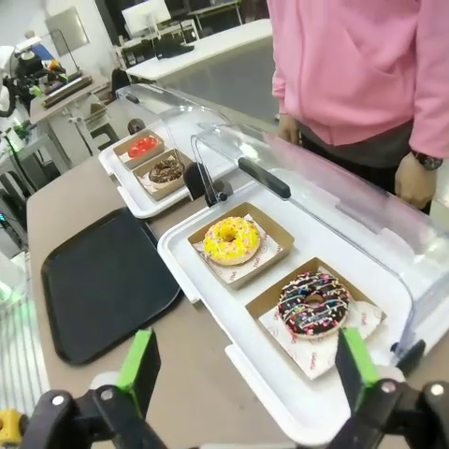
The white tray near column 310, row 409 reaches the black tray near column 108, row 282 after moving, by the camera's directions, 12.9 inches to the left, 4.4 inches up and 9.9 inches forward.
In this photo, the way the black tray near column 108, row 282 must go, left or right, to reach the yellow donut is right.
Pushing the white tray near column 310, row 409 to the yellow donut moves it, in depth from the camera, farther
